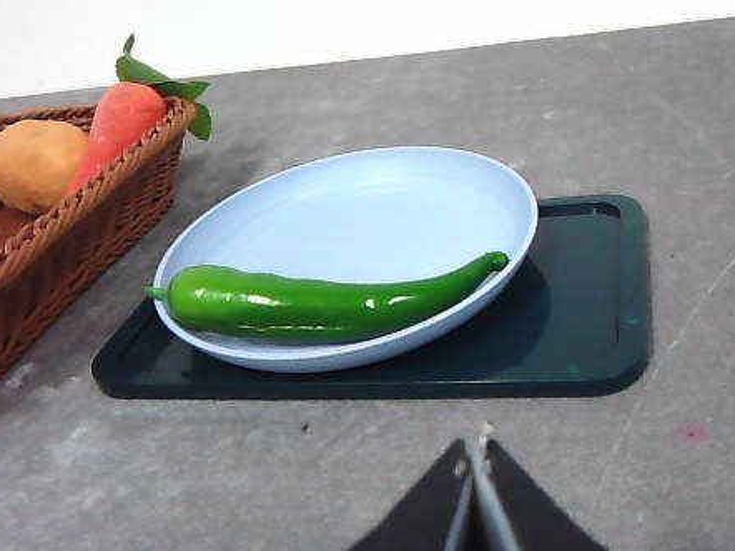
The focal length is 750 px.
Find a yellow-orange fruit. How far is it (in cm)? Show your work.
Location: (32, 163)
Edge pixels: (11, 207), (46, 121)
Size in the image = sqrt((46 - 11)**2 + (207 - 121)**2) = 93 px
True size ~ 6.2 cm
Depth = focal length * true size / size in the image = 750 * 6.2 / 93 = 50.0 cm
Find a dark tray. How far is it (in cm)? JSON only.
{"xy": [594, 308], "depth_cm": 35.5}
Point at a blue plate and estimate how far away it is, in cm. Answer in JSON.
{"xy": [360, 200], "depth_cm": 46.2}
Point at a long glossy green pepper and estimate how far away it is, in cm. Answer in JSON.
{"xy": [320, 300], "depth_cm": 34.2}
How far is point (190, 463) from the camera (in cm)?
31.3
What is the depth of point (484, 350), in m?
0.34
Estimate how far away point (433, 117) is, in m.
0.60
